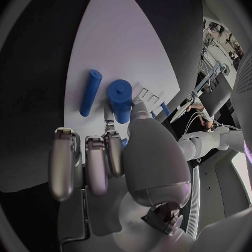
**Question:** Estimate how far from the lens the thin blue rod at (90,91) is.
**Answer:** 0.078 m.

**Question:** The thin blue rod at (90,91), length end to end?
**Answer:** 0.049 m.

